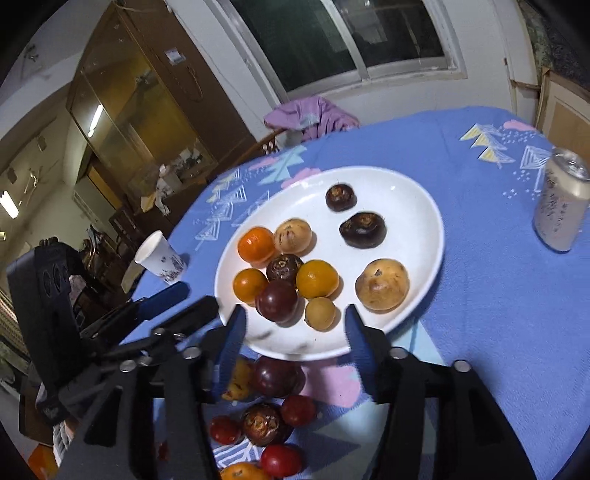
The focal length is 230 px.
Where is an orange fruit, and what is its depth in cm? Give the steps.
Location: (318, 279)
Edges: (296, 281), (338, 275)
Size in pixels = √((338 − 296)² + (281 − 275)²) = 42 px
Real size ≈ 3.7 cm
Distance from the camera = focal length × real size ÷ size in pixels = 230 × 3.7 ÷ 42 = 20.3 cm
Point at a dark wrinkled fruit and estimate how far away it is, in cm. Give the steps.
Location: (363, 230)
Edges: (339, 230), (386, 230)
Size in pixels = 386 − 339 = 47 px
Real size ≈ 4.9 cm
Distance from the camera = focal length × real size ÷ size in pixels = 230 × 4.9 ÷ 47 = 24.0 cm
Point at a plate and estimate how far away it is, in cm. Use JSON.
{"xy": [415, 239], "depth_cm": 20.3}
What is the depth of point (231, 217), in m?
0.436
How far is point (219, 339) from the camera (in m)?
0.086
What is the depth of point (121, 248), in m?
1.707
